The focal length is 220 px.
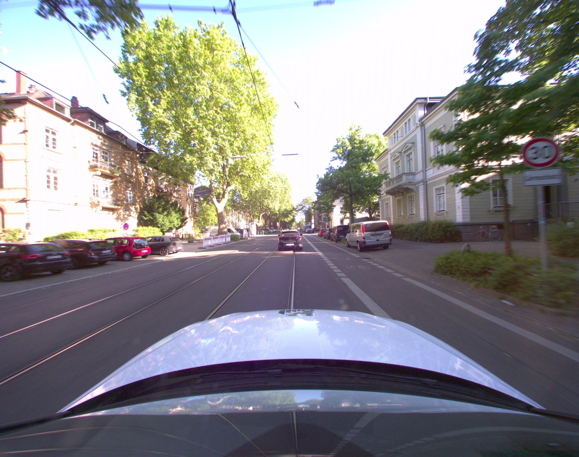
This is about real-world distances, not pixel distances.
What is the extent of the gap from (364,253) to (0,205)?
2988 centimetres

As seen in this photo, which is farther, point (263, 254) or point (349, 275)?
point (263, 254)

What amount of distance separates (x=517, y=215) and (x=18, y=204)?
38.2 metres

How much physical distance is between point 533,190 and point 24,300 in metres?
24.2

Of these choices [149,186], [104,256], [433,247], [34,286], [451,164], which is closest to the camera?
[451,164]

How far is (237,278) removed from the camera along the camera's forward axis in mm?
6834

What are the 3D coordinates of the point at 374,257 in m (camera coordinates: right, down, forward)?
(4.20, 1.56, 11.23)

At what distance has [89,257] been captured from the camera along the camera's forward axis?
424 inches

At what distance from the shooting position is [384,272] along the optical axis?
24.4 ft

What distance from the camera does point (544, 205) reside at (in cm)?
1471

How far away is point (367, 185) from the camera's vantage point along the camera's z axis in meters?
18.8

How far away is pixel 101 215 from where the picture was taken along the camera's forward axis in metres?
24.8

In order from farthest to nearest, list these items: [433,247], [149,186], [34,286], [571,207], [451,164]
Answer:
[149,186] → [571,207] → [433,247] → [34,286] → [451,164]

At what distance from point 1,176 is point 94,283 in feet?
74.2

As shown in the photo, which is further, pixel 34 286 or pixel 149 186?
pixel 149 186

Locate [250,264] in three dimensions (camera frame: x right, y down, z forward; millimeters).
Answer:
(-1880, 1602, 9426)

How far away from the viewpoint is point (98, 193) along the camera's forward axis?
27.0 m

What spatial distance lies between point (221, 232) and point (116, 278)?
81.8ft

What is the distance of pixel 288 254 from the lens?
13.0 metres

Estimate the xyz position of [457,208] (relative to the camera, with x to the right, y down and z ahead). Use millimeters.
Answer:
(10944, -1221, 14432)

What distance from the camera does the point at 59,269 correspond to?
9.07m

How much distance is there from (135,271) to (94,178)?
22.5 m

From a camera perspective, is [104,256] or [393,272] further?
[104,256]
